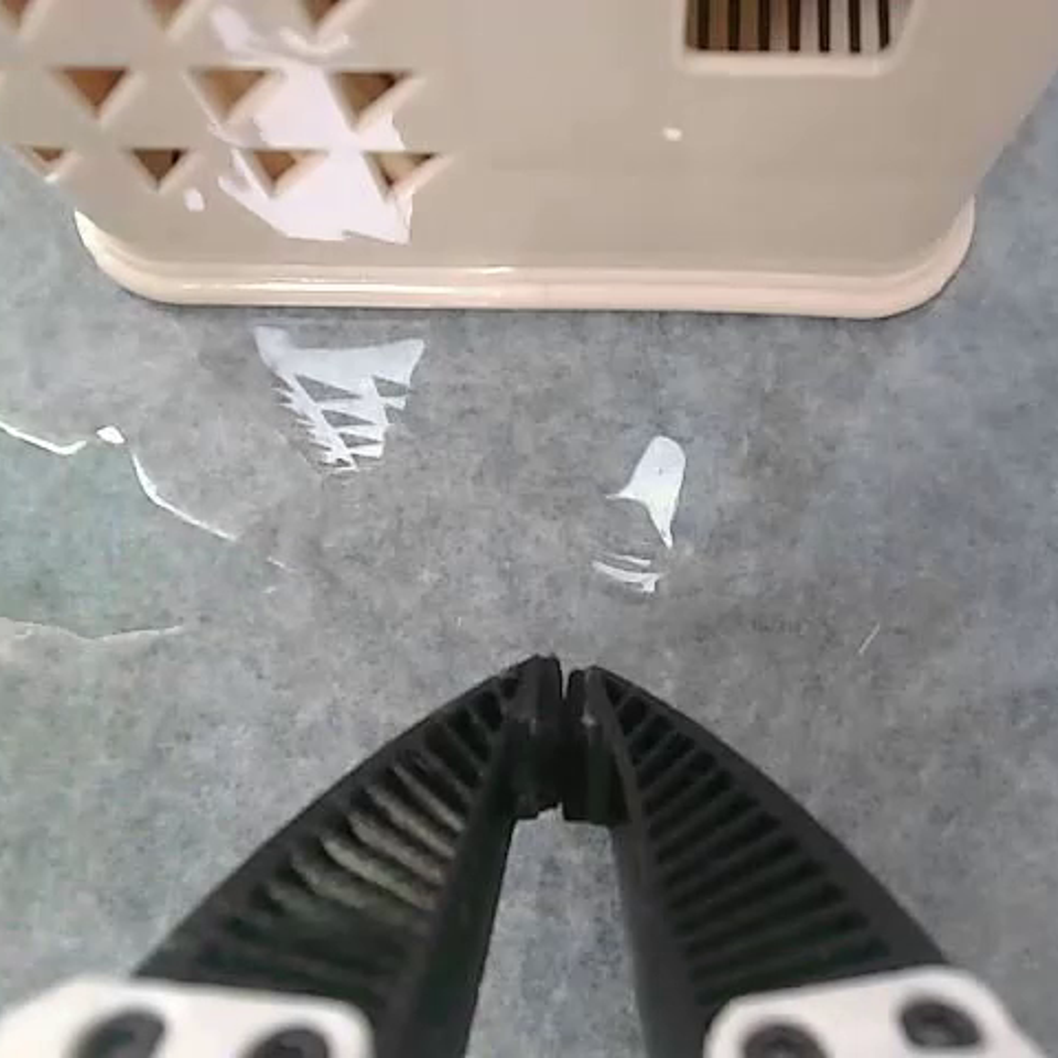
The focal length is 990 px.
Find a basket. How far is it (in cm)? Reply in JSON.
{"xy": [580, 133], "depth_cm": 12.5}
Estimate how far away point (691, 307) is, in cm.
16.5
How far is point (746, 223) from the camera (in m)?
0.147
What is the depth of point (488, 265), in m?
0.160
